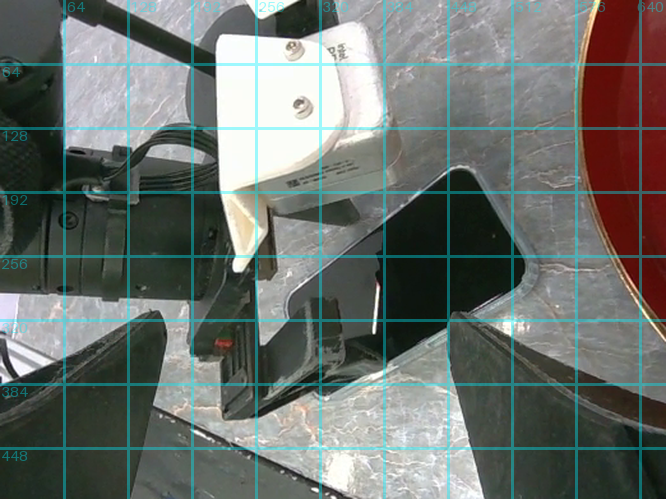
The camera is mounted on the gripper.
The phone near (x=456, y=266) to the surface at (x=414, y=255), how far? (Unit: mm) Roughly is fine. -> Around 25 millimeters.
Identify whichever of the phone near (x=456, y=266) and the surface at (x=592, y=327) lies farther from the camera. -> The phone near (x=456, y=266).
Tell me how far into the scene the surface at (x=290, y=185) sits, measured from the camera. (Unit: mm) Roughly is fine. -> Around 130 millimeters.
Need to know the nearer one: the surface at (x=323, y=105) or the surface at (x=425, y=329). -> The surface at (x=323, y=105).
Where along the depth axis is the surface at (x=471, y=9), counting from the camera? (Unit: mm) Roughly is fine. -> Around 276 millimeters.
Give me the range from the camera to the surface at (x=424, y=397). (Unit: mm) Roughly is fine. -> Around 261 millimeters.
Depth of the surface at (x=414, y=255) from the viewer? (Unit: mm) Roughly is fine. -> Around 266 millimeters.
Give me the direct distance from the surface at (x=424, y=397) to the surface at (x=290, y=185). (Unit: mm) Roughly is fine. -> Around 171 millimeters.
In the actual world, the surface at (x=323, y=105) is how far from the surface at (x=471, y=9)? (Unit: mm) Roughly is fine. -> Around 199 millimeters.
